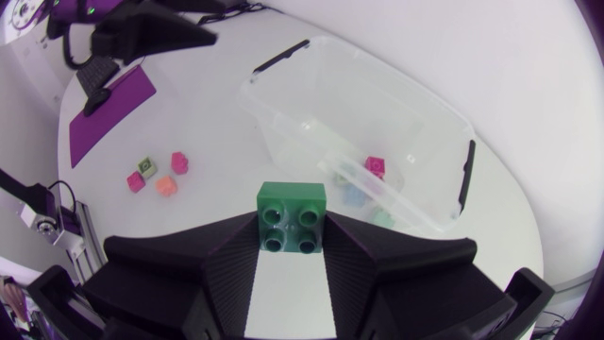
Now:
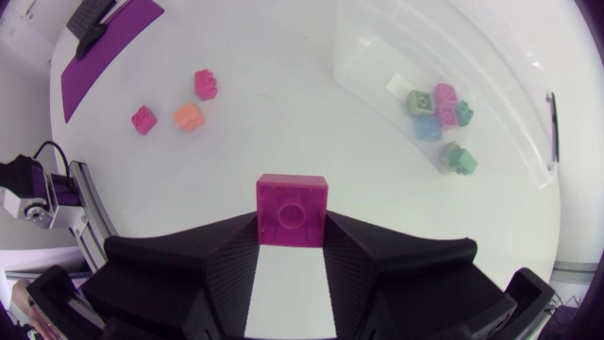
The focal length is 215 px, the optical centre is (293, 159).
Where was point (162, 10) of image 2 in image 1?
[155, 90]
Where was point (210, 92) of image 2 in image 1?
[183, 169]
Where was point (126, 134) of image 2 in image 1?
[122, 190]
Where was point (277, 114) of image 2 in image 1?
[229, 189]
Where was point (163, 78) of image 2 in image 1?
[151, 152]
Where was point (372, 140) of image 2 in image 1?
hidden
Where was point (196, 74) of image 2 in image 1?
[173, 154]
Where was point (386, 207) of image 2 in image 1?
[313, 263]
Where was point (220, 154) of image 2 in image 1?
[187, 216]
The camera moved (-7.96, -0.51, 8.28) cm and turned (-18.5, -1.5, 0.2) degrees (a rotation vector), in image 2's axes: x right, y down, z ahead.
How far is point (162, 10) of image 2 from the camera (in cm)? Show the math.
In image 1: (155, 90)
Lens distortion: too large to triangulate
Depth by eye ≈ 32.0 cm
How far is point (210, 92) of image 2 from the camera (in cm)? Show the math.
In image 1: (183, 169)
Lens distortion: too large to triangulate
Depth by eye ≈ 25.9 cm
